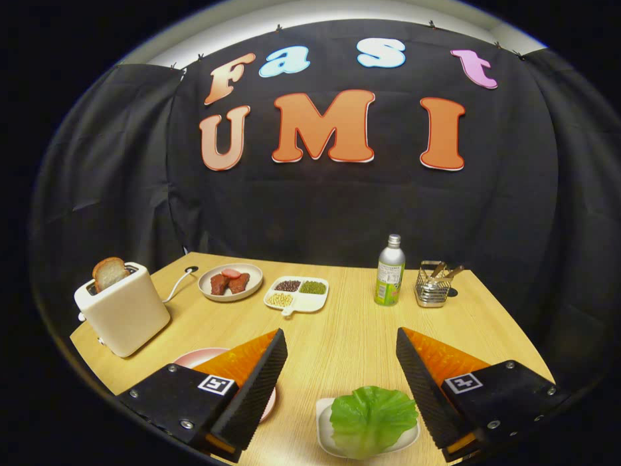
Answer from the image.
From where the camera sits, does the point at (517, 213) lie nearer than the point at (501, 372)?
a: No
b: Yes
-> a
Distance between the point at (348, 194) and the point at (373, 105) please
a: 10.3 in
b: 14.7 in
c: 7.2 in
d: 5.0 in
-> b
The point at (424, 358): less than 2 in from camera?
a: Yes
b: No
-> b
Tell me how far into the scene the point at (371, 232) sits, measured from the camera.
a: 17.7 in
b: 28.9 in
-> b
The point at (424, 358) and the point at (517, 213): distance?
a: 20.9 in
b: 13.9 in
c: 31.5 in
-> c
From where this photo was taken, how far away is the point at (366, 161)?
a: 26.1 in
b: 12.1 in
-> a
